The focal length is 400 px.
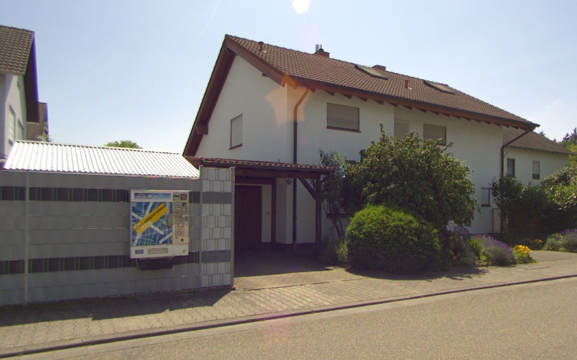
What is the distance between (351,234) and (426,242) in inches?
68.9

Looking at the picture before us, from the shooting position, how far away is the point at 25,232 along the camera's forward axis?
19.1 feet

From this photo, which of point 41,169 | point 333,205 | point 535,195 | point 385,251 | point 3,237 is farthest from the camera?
point 535,195

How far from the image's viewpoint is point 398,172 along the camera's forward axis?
10491 mm

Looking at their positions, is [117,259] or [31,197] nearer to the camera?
[31,197]

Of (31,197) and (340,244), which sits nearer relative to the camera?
(31,197)

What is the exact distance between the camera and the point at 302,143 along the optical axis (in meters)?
13.8

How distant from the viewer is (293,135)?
1347 centimetres

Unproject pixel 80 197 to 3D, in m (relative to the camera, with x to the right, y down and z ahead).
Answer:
(-3.15, 0.26, 6.15)

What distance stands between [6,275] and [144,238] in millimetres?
1846

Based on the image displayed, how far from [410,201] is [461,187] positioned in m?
1.77

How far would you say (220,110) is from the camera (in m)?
19.3

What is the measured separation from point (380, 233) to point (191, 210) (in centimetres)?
437

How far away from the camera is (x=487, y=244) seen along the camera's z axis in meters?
10.8

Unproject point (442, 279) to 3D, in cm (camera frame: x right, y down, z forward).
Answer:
(315, 196, 807)

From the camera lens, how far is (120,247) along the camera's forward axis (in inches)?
251

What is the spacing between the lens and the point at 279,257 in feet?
37.6

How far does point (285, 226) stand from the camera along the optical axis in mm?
13397

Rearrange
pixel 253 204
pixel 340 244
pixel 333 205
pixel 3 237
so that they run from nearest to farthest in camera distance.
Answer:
pixel 3 237, pixel 340 244, pixel 333 205, pixel 253 204

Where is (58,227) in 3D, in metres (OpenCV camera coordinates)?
(-3.41, 0.68, 6.03)

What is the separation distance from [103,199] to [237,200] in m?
7.43

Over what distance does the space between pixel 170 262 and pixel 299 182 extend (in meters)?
7.54

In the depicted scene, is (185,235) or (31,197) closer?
(31,197)
